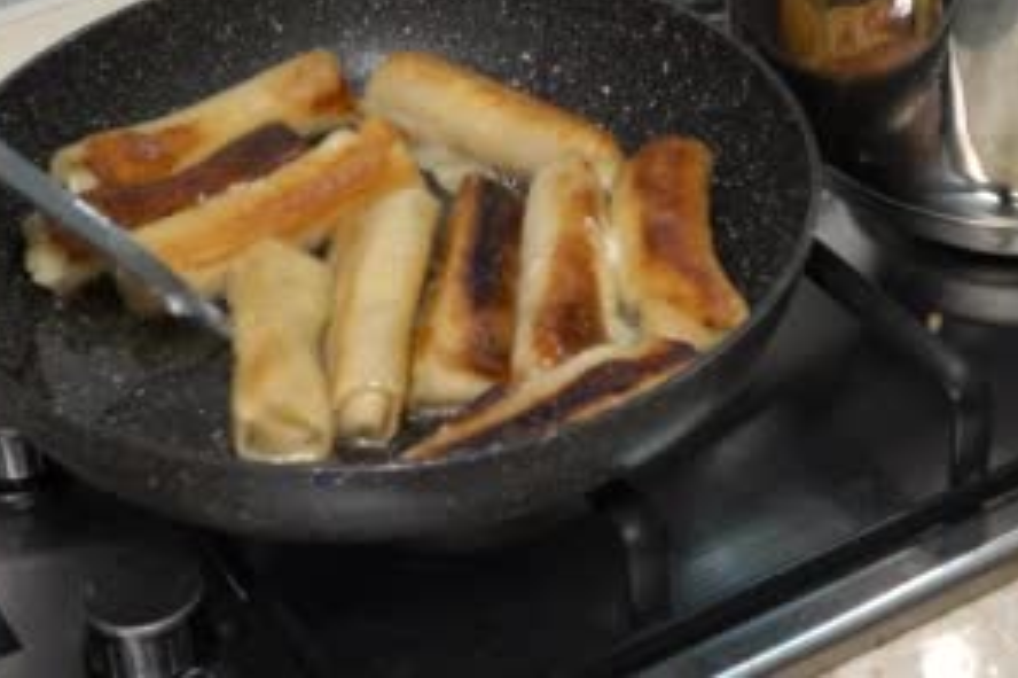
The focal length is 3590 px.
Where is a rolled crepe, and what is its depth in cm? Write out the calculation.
Pixel: (211, 125)
Edge pixels: (56, 177), (345, 80)
Apparent size = sqrt((345 - 56)^2 + (177 - 80)^2) = 305 px
True size: about 10.2 cm
Distance from the camera = focal length * true size / apparent size = 3590 * 10.2 / 305 = 120.1 cm
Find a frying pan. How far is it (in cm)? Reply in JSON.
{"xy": [211, 43], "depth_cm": 125.6}
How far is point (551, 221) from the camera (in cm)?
114.7
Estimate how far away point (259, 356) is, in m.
1.100
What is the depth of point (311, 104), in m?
1.209
